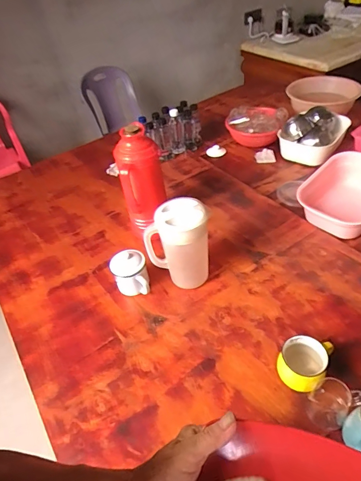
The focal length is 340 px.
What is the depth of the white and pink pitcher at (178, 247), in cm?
91.6
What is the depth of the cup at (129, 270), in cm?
95.6
